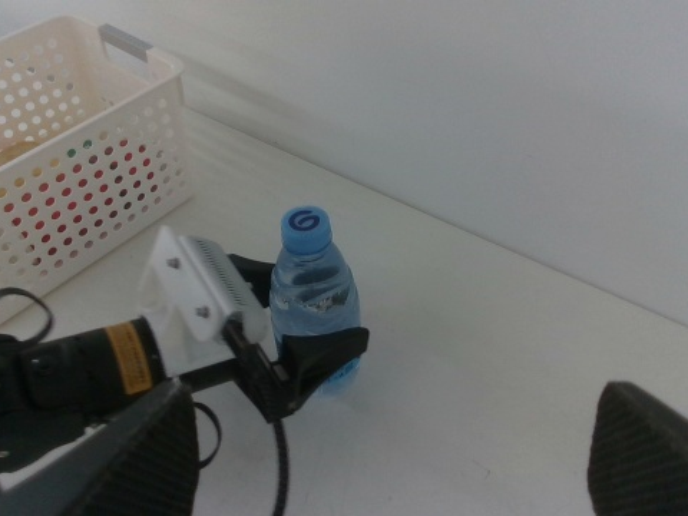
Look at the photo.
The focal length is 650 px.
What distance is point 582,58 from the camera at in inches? 18.4 in.
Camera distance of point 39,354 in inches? 14.5 in.
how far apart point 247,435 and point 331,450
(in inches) 2.6 in.
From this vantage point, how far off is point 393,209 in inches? 26.7 in.
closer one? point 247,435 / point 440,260 Point 247,435.
